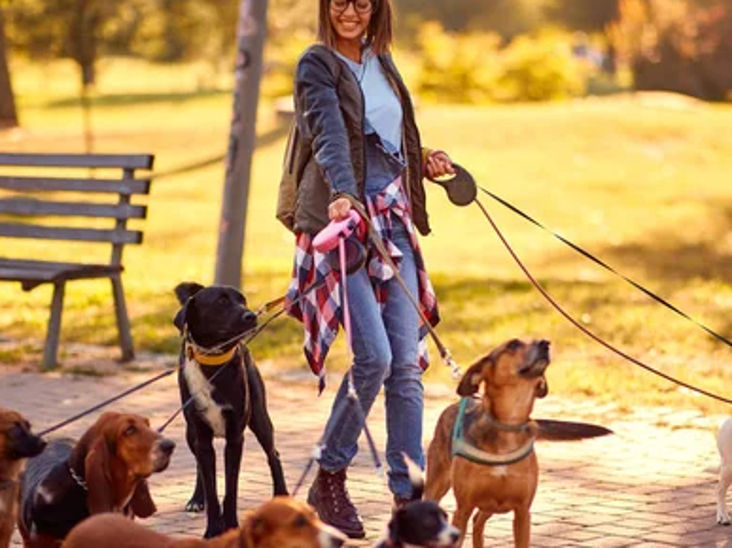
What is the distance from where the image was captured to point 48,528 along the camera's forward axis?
19.3 feet

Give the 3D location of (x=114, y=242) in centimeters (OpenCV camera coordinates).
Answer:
(-184, -23, 1187)

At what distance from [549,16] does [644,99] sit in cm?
4125

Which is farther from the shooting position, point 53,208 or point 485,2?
point 485,2

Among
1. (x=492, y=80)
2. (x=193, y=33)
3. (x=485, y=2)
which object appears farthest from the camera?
(x=485, y=2)

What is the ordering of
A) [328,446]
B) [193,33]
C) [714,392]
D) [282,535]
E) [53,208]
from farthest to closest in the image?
1. [193,33]
2. [53,208]
3. [714,392]
4. [328,446]
5. [282,535]

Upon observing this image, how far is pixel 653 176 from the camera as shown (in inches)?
1010

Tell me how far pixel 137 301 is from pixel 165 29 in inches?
1636

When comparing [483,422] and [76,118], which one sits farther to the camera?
[76,118]

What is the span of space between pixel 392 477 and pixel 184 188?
18741mm

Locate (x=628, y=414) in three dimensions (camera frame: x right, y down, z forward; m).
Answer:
(1.64, 0.88, 9.99)

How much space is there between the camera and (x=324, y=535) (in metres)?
4.66

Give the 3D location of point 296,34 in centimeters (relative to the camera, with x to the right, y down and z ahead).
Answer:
(-249, -851, 5744)

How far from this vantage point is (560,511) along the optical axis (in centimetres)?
760

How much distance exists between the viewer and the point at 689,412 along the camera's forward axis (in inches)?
395

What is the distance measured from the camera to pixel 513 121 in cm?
3021

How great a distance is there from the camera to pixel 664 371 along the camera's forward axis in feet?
37.0

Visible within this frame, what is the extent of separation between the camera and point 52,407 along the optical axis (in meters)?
9.94

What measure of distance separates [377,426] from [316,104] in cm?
343

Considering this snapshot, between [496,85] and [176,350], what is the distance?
2791 cm

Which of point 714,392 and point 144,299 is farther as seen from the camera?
point 144,299

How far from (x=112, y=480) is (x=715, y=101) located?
43.2 metres

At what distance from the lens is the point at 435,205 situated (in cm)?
2392
